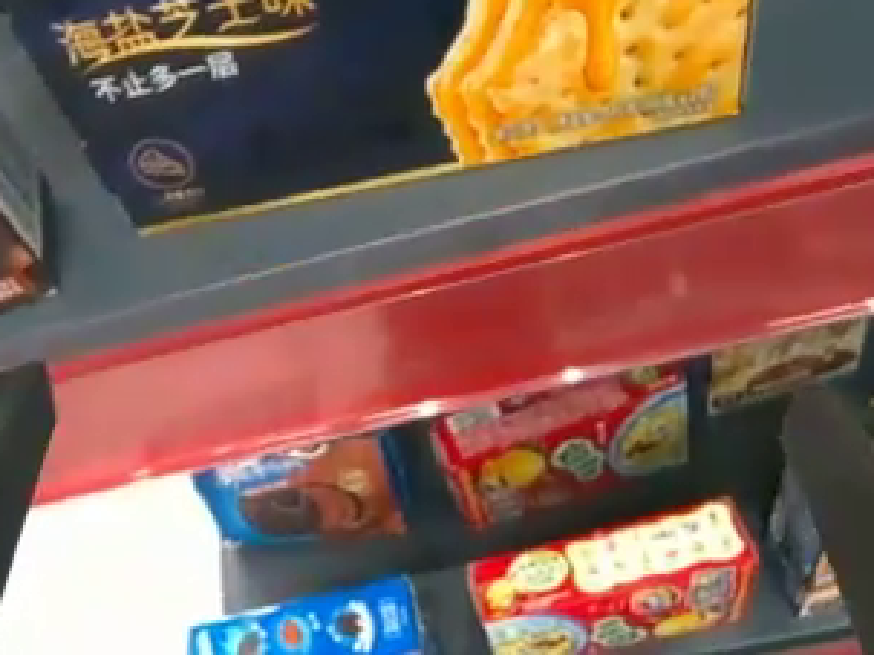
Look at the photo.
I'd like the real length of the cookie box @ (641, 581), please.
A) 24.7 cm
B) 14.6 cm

B

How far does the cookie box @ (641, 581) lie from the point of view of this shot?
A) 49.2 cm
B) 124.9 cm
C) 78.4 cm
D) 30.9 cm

A

